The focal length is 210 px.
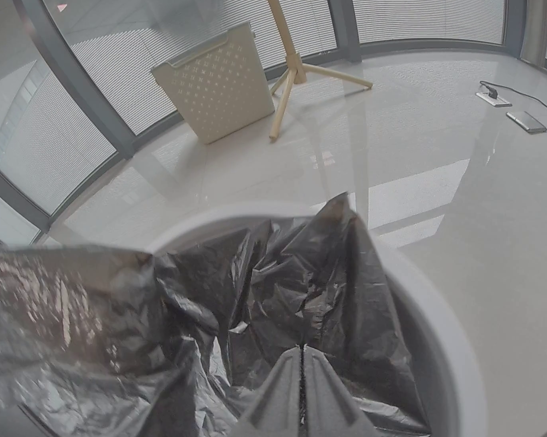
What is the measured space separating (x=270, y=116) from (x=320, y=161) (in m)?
0.39

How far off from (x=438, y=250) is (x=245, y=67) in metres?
0.77

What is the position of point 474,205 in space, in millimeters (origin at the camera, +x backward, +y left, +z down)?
(-289, -384, -38)

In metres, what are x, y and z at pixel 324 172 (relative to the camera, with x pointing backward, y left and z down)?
(-0.477, -0.120, -0.112)

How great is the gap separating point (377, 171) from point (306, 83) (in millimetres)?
724

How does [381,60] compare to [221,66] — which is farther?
[381,60]

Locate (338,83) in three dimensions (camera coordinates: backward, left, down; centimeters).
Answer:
(-79.8, -26.7, -60.2)

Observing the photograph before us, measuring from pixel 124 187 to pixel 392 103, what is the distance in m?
1.24

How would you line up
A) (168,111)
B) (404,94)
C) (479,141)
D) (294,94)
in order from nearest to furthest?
1. (479,141)
2. (404,94)
3. (294,94)
4. (168,111)

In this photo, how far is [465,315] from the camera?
0.654 feet

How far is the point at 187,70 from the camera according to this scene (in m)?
0.59

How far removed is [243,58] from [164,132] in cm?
83.0

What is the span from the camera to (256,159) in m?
0.61

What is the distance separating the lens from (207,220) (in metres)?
0.13

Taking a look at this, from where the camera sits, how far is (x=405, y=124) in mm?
492

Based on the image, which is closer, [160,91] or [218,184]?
[218,184]

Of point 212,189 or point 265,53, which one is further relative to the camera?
point 265,53

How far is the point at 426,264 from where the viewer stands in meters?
0.27

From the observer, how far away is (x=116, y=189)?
1001 mm

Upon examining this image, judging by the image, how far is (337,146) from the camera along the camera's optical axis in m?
0.52

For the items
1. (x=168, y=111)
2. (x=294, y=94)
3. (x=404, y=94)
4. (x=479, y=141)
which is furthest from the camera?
(x=168, y=111)

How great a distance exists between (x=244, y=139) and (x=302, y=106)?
25.4 cm

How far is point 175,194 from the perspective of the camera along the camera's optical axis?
26.64 inches
